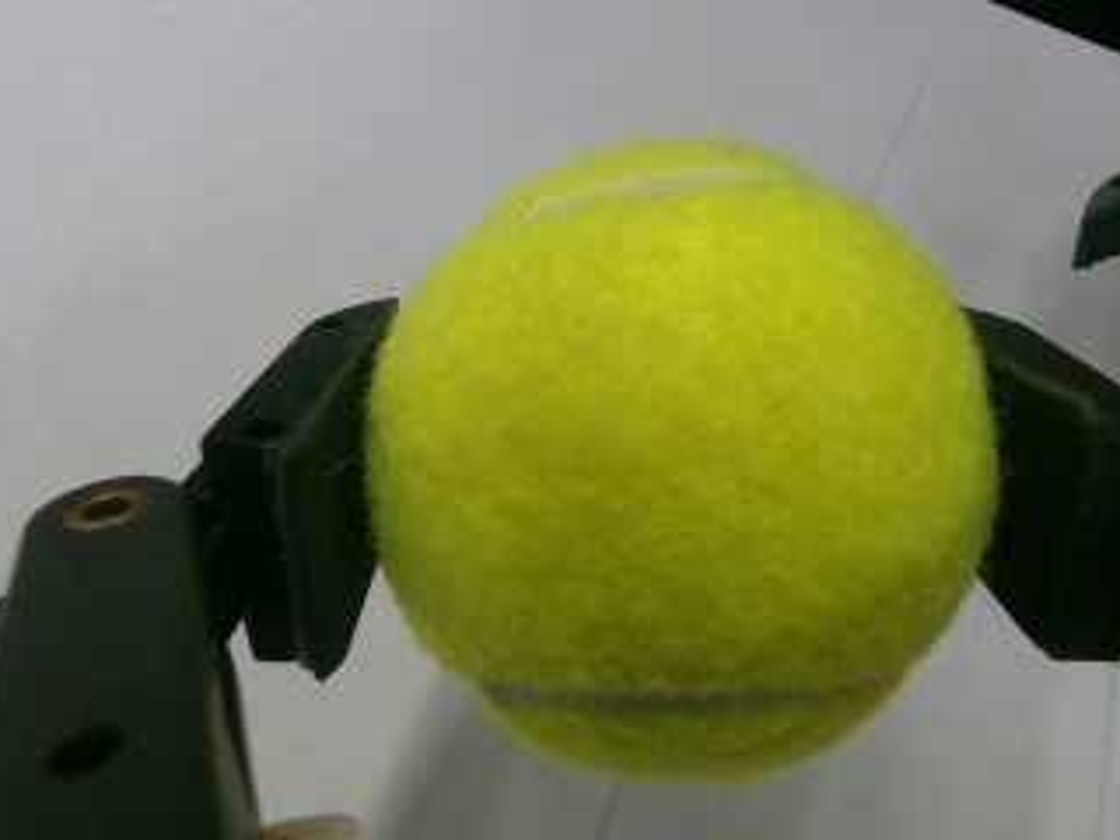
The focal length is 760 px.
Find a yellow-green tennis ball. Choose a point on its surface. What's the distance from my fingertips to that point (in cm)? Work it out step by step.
Where the fingertips would meet: at (642, 387), depth ≈ 10.8 cm
Yellow-green tennis ball: at (684, 428), depth ≈ 6.8 cm
Ahead = object depth − fingertip depth = 6.8 − 10.8 = -4.0 cm
Right of the fingertips ≈ 0.2 cm
Down from the fingertips ≈ 0.5 cm
Distance = √(ahead² + right² + down²) = √((-4.0)² + 0.2² + 0.5²) = 4.0 cm
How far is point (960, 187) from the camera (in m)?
0.25
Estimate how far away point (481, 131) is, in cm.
22.3
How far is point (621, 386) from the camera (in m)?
0.07
